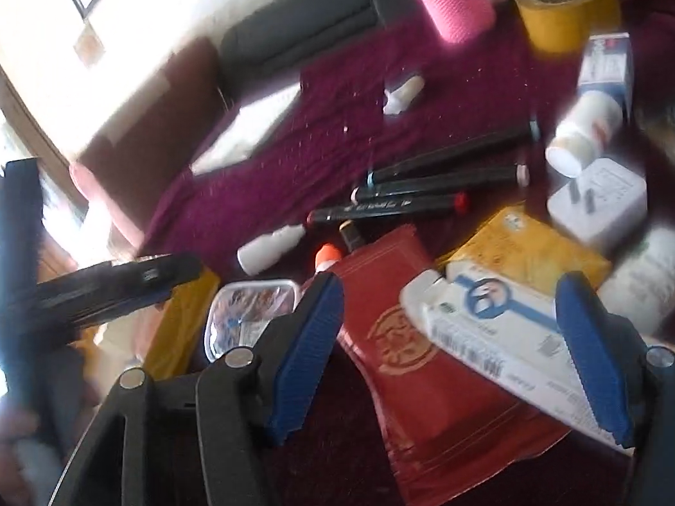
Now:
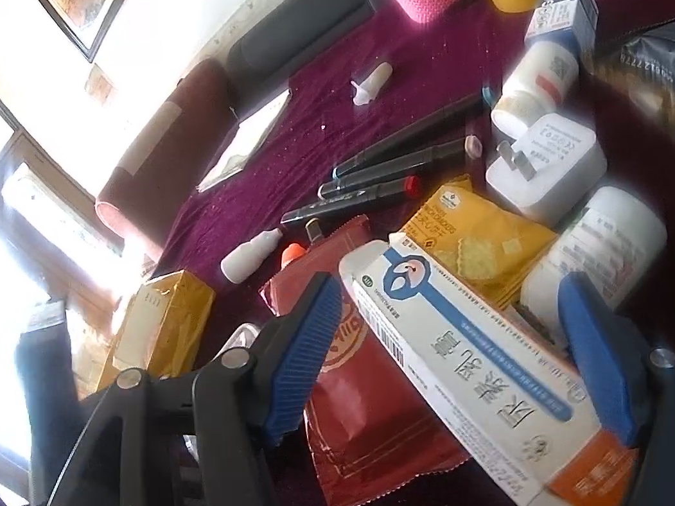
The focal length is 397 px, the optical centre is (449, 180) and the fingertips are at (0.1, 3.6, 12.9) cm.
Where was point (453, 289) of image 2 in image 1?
[542, 302]
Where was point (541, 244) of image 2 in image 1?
[599, 268]
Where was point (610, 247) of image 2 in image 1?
[667, 275]
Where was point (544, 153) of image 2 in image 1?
[601, 192]
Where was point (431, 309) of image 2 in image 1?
[526, 321]
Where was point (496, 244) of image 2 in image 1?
[560, 265]
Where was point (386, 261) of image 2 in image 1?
[461, 286]
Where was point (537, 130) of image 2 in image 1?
[594, 171]
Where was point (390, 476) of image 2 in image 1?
[464, 469]
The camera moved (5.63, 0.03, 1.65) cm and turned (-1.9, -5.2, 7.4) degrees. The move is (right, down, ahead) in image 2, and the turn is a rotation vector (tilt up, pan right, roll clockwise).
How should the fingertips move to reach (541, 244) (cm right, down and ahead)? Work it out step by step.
Match in image 1: (599, 268)
Lens distortion: too large to triangulate
Depth ≈ 15.6 cm
Right of the camera = (x − centre x) × depth ÷ focal length = (541 − 449) × 15.6 ÷ 397 = 3.6 cm
Down from the camera = (y − centre y) × depth ÷ focal length = (244 − 180) × 15.6 ÷ 397 = 2.5 cm
From the fingertips = (right, down, depth) − fingertips = (3.6, 2.5, 15.6) − (0.1, 3.6, 12.9) = (3.5, -1.1, 2.7) cm
Between the fingers? no
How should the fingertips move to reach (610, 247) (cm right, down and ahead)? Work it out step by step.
Match in image 1: (667, 275)
Lens distortion: too large to triangulate
Depth ≈ 12.2 cm
Right of the camera ≈ 5.3 cm
Down from the camera ≈ 2.2 cm
From the fingertips = (right, down, depth) − fingertips = (5.3, 2.2, 12.2) − (0.1, 3.6, 12.9) = (5.2, -1.4, -0.7) cm
Between the fingers? no
